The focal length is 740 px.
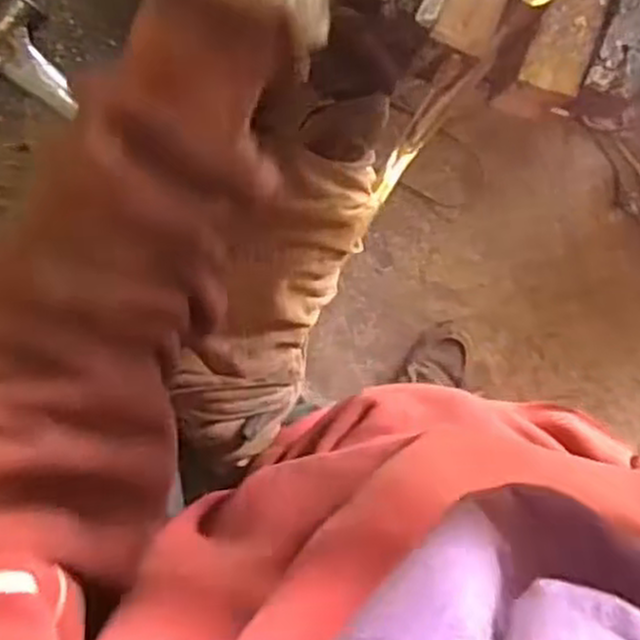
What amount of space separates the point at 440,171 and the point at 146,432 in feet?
3.606

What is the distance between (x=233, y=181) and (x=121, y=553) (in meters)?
0.148

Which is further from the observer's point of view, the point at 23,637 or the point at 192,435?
the point at 192,435

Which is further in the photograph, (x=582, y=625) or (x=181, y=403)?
(x=181, y=403)

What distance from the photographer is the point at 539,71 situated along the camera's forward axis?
28.9 cm

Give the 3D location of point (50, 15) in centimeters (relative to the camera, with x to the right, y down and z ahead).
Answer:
(-18.5, -20.7, 46.6)

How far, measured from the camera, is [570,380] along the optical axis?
52.92 inches

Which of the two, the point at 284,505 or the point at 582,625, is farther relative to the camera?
the point at 284,505

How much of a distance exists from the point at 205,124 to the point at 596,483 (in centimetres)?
27.7

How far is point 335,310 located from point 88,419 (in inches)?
40.88

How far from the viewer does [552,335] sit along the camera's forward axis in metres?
1.332

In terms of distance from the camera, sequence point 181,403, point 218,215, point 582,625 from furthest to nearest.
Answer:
point 181,403
point 218,215
point 582,625

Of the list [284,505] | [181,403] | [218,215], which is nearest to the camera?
[218,215]

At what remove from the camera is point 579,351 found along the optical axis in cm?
133.9

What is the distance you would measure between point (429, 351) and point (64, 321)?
1038 mm

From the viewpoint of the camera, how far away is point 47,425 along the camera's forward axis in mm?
260

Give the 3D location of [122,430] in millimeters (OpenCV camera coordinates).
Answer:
(-76, 41, 290)

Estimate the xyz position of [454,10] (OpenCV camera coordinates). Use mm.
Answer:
(54, -123, 283)

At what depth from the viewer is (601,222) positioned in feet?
4.223

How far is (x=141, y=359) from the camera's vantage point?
0.950 feet

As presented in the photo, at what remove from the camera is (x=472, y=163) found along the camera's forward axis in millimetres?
1310

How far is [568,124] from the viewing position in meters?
1.250

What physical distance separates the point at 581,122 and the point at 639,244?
0.743ft
